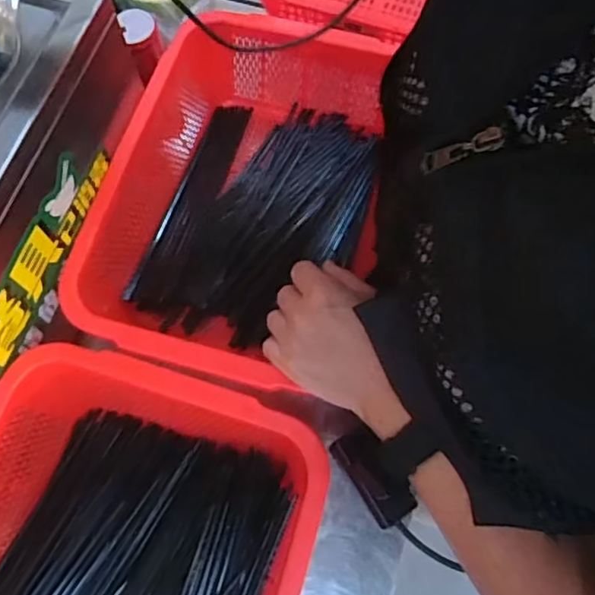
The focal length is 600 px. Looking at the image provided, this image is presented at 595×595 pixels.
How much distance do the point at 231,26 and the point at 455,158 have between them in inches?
16.02

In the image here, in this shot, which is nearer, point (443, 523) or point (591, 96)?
point (591, 96)

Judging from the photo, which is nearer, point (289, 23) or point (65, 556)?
point (65, 556)

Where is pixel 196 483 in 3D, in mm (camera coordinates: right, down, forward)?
(-84, 153, 501)

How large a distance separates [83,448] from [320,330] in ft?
0.827

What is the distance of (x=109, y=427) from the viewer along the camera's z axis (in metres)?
0.535

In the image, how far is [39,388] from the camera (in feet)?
1.611

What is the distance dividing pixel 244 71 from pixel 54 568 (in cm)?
49.5

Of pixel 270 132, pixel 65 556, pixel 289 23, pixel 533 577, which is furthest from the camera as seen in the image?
pixel 270 132

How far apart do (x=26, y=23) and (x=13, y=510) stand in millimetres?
388

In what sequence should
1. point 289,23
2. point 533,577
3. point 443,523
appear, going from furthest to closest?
1. point 289,23
2. point 443,523
3. point 533,577

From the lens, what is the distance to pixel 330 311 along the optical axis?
0.428 metres

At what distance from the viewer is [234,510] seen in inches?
19.05

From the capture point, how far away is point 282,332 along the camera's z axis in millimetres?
458

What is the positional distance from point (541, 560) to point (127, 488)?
0.322 metres

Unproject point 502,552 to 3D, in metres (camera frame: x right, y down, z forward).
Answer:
(0.124, 0.155, 0.374)

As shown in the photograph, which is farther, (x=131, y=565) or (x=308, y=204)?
(x=308, y=204)

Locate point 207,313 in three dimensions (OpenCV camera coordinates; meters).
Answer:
(-0.087, 0.015, 0.579)

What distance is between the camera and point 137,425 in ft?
1.748

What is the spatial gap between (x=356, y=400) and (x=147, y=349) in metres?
0.168

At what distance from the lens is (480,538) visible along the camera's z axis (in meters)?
0.380

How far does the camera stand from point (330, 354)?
1.408 ft

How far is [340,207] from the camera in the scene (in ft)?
1.996
